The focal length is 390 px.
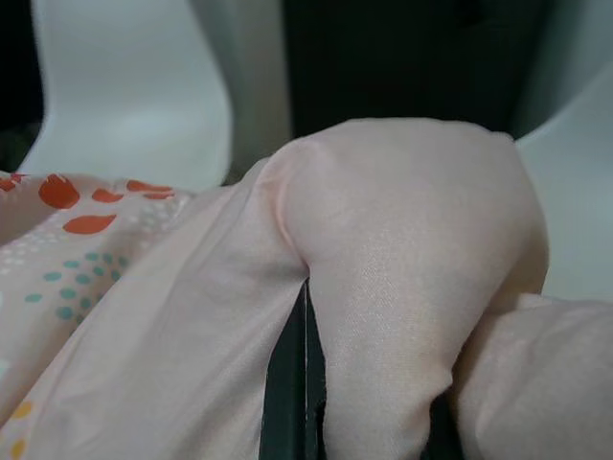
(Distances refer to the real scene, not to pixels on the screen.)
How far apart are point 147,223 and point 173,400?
0.14 metres

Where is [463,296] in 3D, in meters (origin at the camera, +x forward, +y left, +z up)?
(0.072, -0.029, -0.013)

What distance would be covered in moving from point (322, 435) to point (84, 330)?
12.4cm

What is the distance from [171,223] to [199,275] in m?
0.10

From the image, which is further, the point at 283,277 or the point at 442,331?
the point at 283,277

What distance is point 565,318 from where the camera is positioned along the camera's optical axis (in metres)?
0.07

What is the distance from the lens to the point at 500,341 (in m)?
0.07

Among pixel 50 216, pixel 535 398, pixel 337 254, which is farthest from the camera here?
pixel 50 216

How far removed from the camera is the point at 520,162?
0.404 feet

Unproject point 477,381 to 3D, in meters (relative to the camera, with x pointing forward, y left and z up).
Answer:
(0.070, -0.031, -0.029)

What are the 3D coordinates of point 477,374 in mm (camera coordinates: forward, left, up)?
(71, -32, -27)

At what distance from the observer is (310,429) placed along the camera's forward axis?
0.211 ft

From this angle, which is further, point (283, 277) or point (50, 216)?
point (50, 216)

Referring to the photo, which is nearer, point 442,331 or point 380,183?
point 442,331

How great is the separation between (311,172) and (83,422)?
102 mm

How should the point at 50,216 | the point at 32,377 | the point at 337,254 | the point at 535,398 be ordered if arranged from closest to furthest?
the point at 535,398, the point at 337,254, the point at 32,377, the point at 50,216

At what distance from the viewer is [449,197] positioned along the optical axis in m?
0.09

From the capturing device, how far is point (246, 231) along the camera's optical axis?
12.0 centimetres

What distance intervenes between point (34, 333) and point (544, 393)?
0.17 meters

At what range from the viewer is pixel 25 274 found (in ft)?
0.56

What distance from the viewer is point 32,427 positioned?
130mm

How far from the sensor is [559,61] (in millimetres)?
829

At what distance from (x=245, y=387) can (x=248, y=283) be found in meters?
0.03
